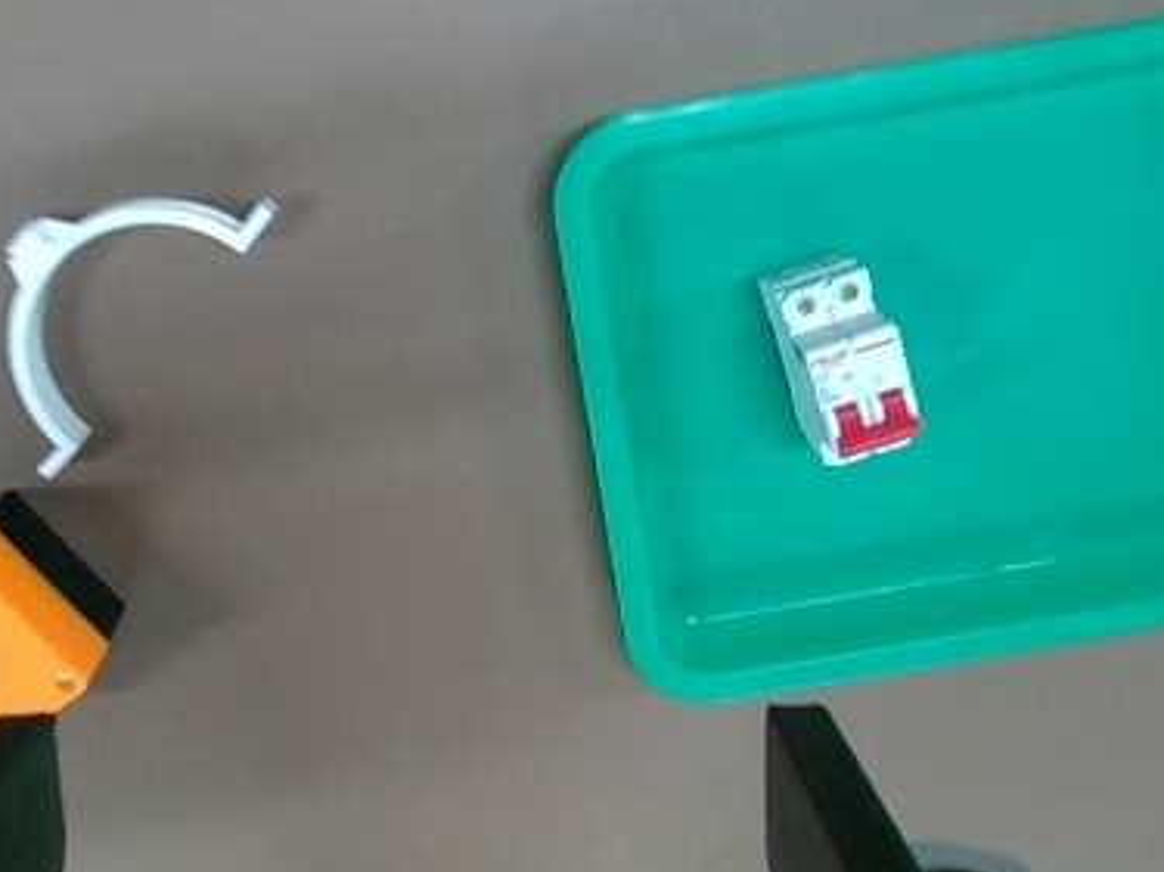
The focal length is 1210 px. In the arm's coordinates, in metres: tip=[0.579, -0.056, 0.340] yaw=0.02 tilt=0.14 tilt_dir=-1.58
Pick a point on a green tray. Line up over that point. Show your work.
Green tray: at (1122, 234)
Going straight down, the gripper lands at: (459, 228)
Gap right in the picture ~ 0.280 m
Gap up in the picture ~ -0.007 m
Picture right, in the arm's axes = (cos(yaw), sin(yaw)) = (cos(0.02), sin(0.02)) = (1.000, 0.020)
Picture up, in the arm's axes = (-sin(yaw), cos(yaw)) = (-0.020, 1.000)
Move = gap right * picture right + gap up * picture up = 0.280 * (1.000, 0.020) + (-0.007) * (-0.020, 1.000) = (0.280, -0.001) m
Goal = tip + move = (0.579, -0.056) + (0.280, -0.001) = (0.859, -0.057) m
Distance to move = sqrt(0.280**2 + (-0.001)**2) = 0.280 m
Already lined up (within 0.02 m)? 0.280 >= 0.02, so no
